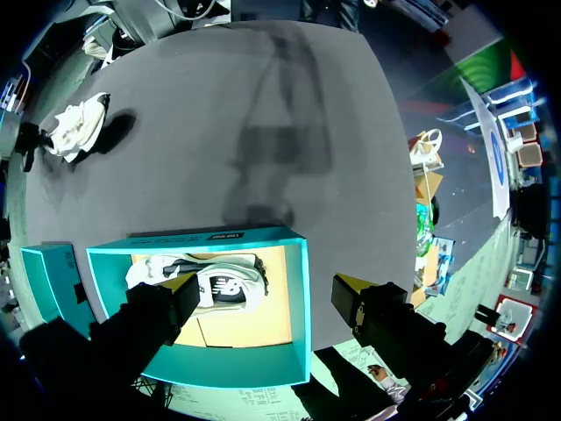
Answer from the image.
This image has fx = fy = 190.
**Question:** the depth at the surface at (230, 124), in centimeters? Number only.
**Answer:** 35.2

**Question:** i need the depth for the surface at (124, 143)
Report lengths in centimeters. Number only.
**Answer:** 32.3

**Question:** Please tell me the depth of the surface at (340, 103) as seen from the camera. Report lengths in centimeters. Number only.
**Answer:** 37.7

**Question:** Say the depth of the surface at (371, 151). Report lengths in centimeters. Number only.
**Answer:** 38.7

**Question:** Is the distance from the camera to the surface at (289, 253) greater than the distance to the surface at (325, 136)? (yes/no)
**Answer:** No.

**Question:** If I'm looking through this camera, how far away is the surface at (378, 269), in centimeters? Number only.
**Answer:** 39.5

**Question:** how far away is the surface at (289, 253) from the surface at (371, 151)
Report lengths in centimeters. Number only.
**Answer:** 30.7

